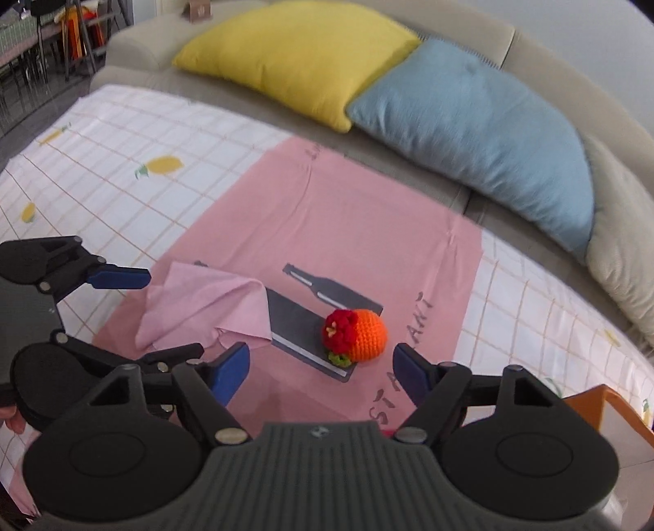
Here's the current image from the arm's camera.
Operator: I'd like the distance from the camera to the crocheted ball located at (356, 336). Use inches.
Robot: 8.7 inches
Operator: How far does the spot at pixel (267, 406) lie from the point of view of this shot, in inches?
Robot: 8.7 inches
Operator: Of the spot at pixel (525, 384) and the spot at pixel (216, 181), which has the smaller depth?
Robot: the spot at pixel (525, 384)
